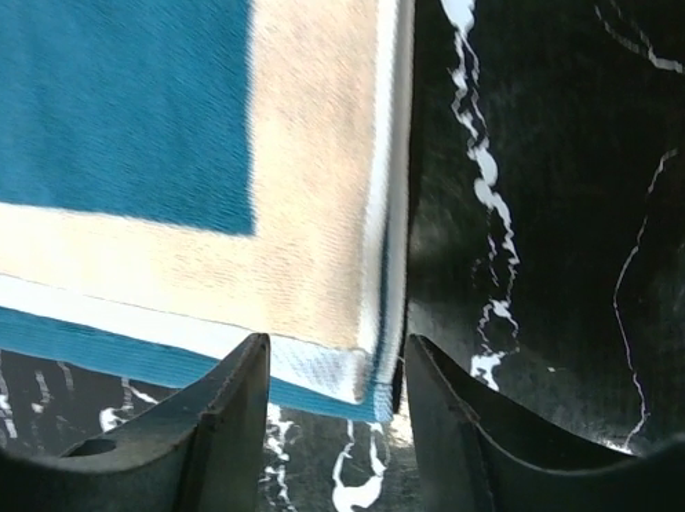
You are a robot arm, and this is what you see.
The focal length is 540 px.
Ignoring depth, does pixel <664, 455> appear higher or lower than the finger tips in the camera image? lower
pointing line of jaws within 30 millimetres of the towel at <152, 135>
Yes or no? no
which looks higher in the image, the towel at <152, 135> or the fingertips the towel at <152, 135>
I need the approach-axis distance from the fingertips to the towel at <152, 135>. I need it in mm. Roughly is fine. 90
